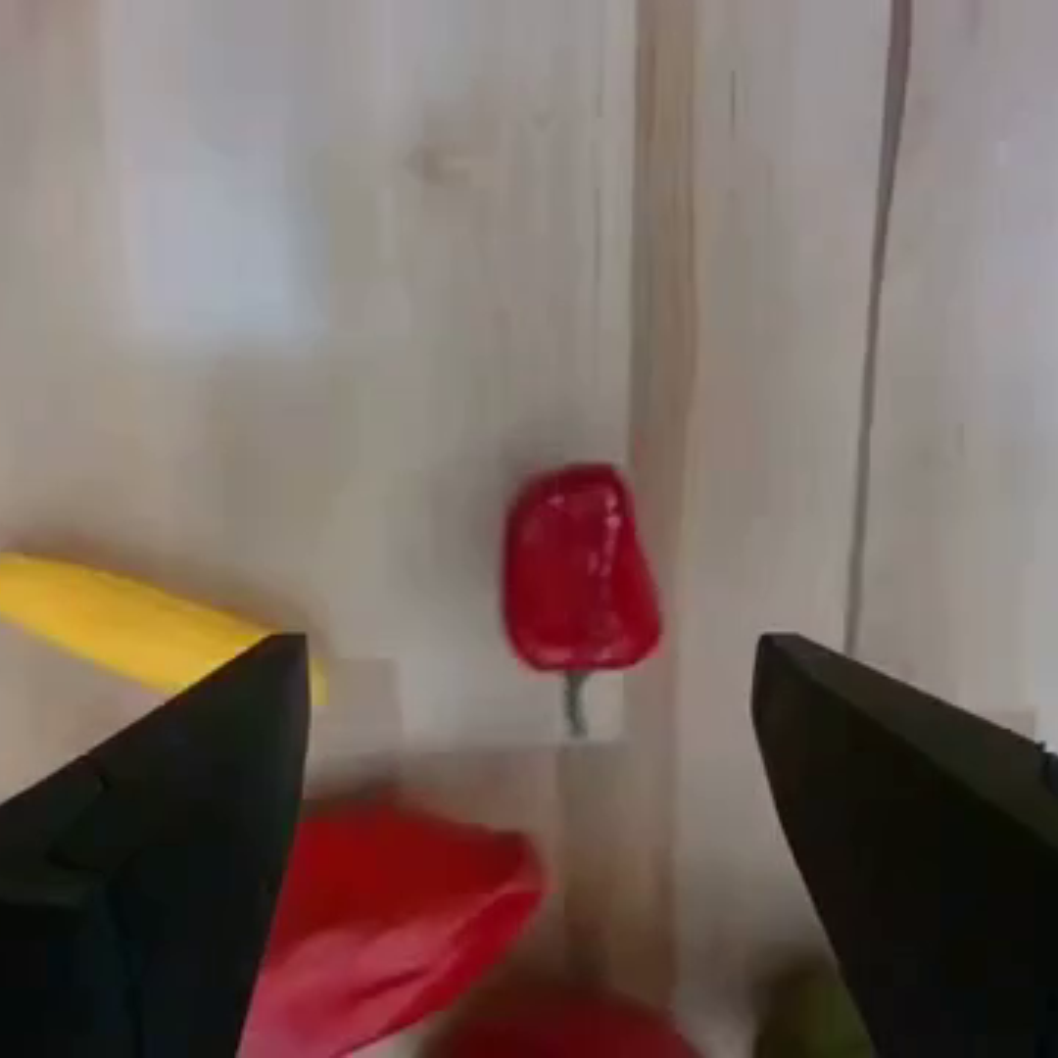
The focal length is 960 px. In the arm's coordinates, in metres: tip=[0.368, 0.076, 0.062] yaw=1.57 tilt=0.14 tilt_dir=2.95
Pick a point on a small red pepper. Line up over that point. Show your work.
Small red pepper: at (580, 574)
Where the gripper would land: (519, 570)
Error right in the image ≈ 0.010 m
Error up in the image ≈ 0.000 m
Image right, in the arm's axes = (cos(yaw), sin(yaw)) = (cos(1.57), sin(1.57)) = (0.001, 1.000)
Image up, in the arm's axes = (-sin(yaw), cos(yaw)) = (-1.000, 0.001)
Move = error right · image right + error up · image up = 0.010 · (0.001, 1.000) + 0.000 · (-1.000, 0.001) = (0.000, 0.010) m
Target = tip + move = (0.368, 0.076) + (0.000, 0.010) = (0.368, 0.086) m
Length of the move = √(0.000² + 0.010²) = 0.010 m
Lined up already (within 0.02 m)? 0.010 < 0.02, so yes
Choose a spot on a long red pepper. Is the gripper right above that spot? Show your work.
Long red pepper: at (386, 918)
Where the gripper would land: (519, 570)
Error right in the image ≈ -0.022 m
Error up in the image ≈ -0.060 m
Image right, in the arm's axes = (cos(yaw), sin(yaw)) = (cos(1.57), sin(1.57)) = (0.001, 1.000)
Image up, in the arm's axes = (-sin(yaw), cos(yaw)) = (-1.000, 0.001)
Move = error right · image right + error up · image up = -0.022 · (0.001, 1.000) + (-0.060) · (-1.000, 0.001) = (0.060, -0.022) m
Target = tip + move = (0.368, 0.076) + (0.060, -0.022) = (0.428, 0.054) m
Length of the move = √(0.060² + (-0.022)²) = 0.064 m
Lined up (within 0.02 m)? 0.064 ≥ 0.02, so no
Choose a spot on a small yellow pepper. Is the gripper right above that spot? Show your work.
Small yellow pepper: at (133, 624)
Where the gripper would land: (519, 570)
Error right in the image ≈ -0.065 m
Error up in the image ≈ -0.010 m
Image right, in the arm's axes = (cos(yaw), sin(yaw)) = (cos(1.57), sin(1.57)) = (0.001, 1.000)
Image up, in the arm's axes = (-sin(yaw), cos(yaw)) = (-1.000, 0.001)
Move = error right · image right + error up · image up = -0.065 · (0.001, 1.000) + (-0.010) · (-1.000, 0.001) = (0.010, -0.065) m
Target = tip + move = (0.368, 0.076) + (0.010, -0.065) = (0.378, 0.011) m
Length of the move = √(0.010² + (-0.065)²) = 0.066 m
Lined up (within 0.02 m)? 0.066 ≥ 0.02, so no
